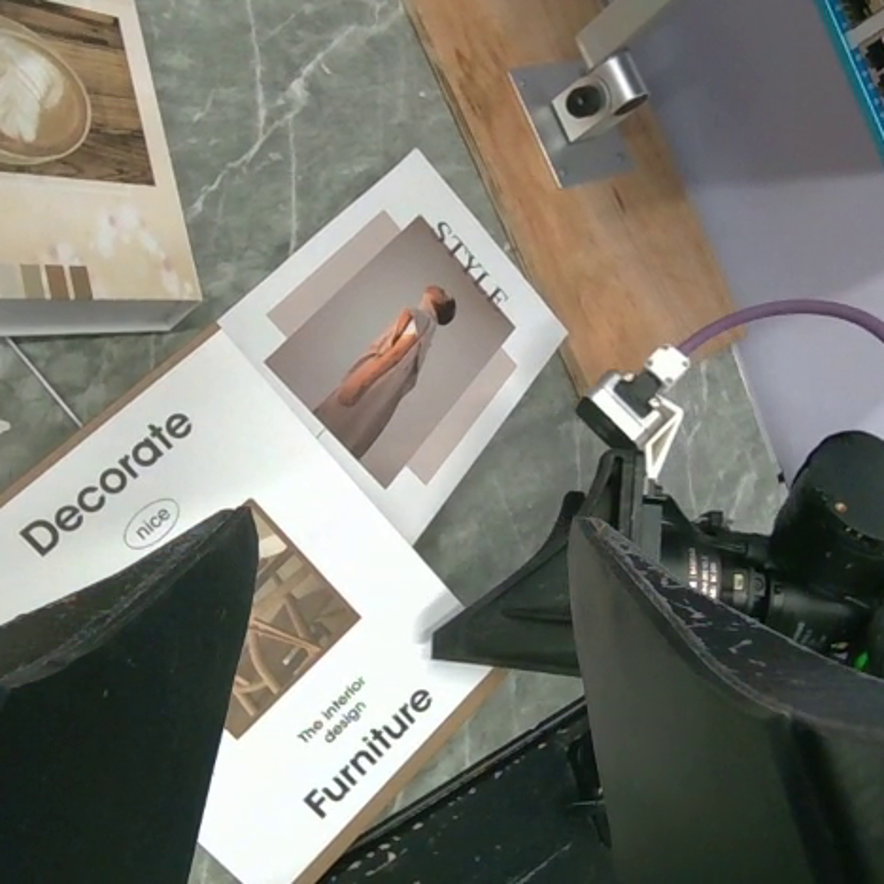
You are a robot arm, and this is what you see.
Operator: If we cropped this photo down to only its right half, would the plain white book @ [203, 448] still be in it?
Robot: no
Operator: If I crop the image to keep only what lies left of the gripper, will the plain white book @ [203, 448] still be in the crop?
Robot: yes
